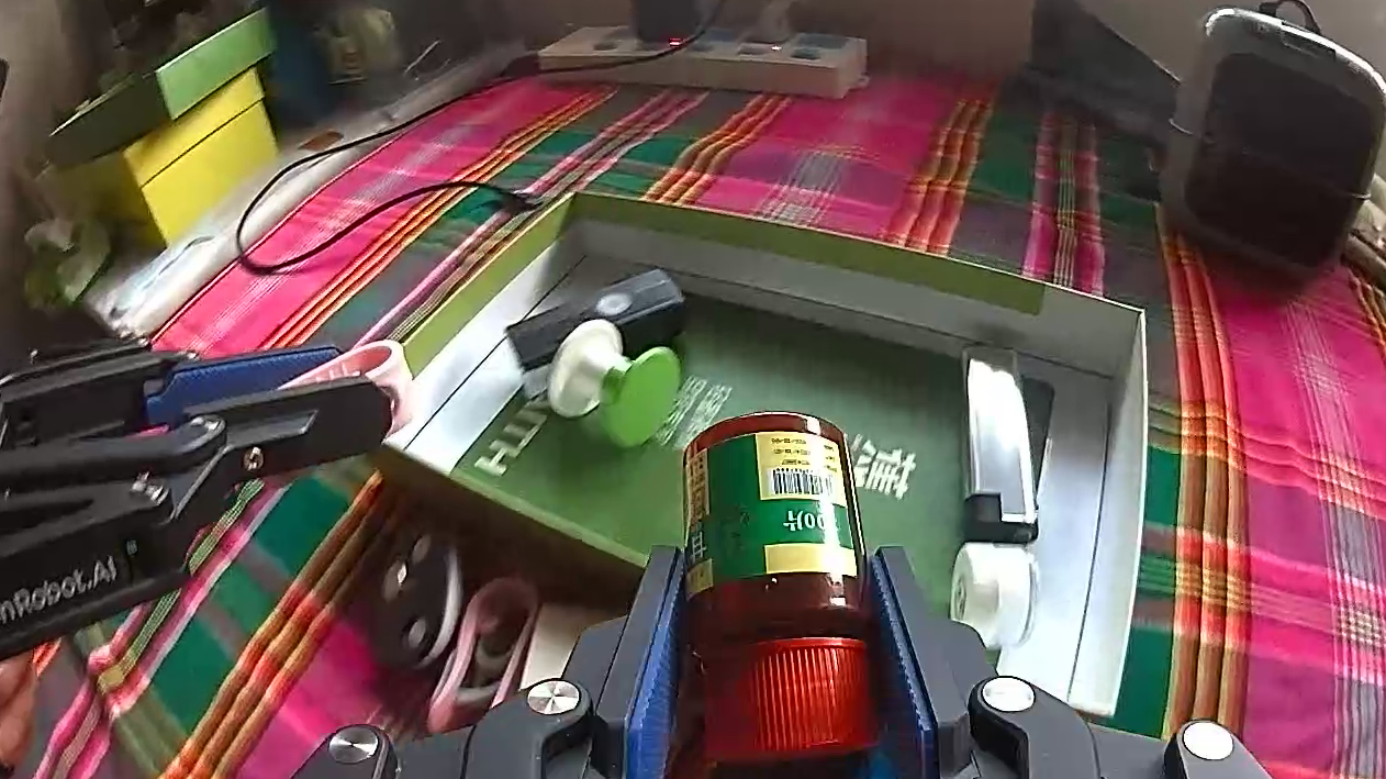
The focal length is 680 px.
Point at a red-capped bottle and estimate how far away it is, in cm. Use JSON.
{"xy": [778, 624], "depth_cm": 9.6}
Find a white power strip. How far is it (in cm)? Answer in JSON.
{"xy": [815, 64], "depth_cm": 41.8}
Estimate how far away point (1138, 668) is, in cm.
16.3
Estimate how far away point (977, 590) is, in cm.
15.7
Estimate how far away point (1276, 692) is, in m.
0.149
